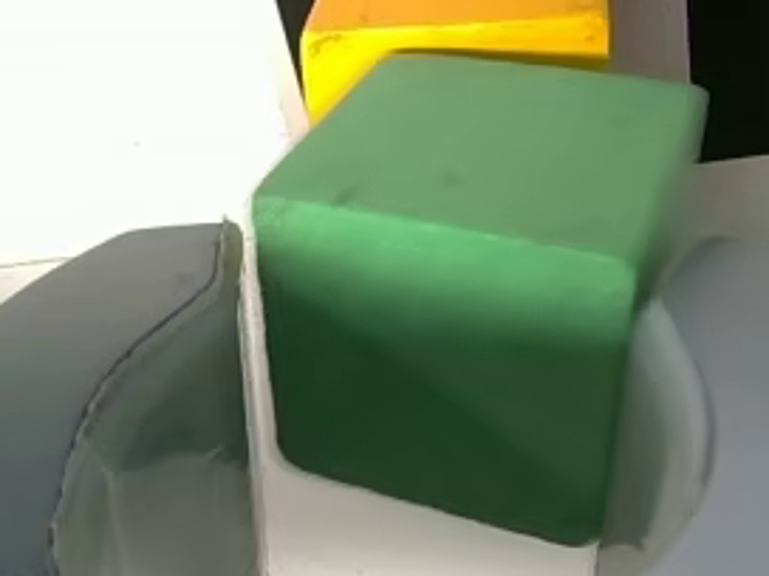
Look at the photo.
How wide is the green cube, for grasping purposes? In inches, please. 1.5
What's the span of the green cube along its longest direction? In inches, please. 2.1
depth of the green cube
In inches, please. 4.1
